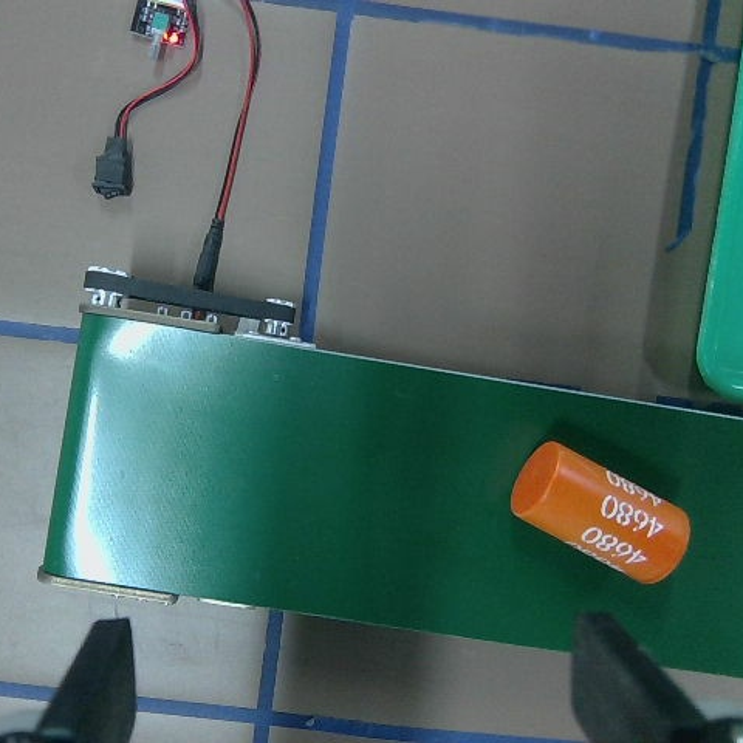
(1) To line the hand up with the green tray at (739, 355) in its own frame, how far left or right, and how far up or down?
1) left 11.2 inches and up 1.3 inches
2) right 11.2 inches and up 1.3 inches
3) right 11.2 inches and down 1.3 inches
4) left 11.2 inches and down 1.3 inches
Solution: 2
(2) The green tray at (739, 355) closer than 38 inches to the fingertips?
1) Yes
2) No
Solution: 1
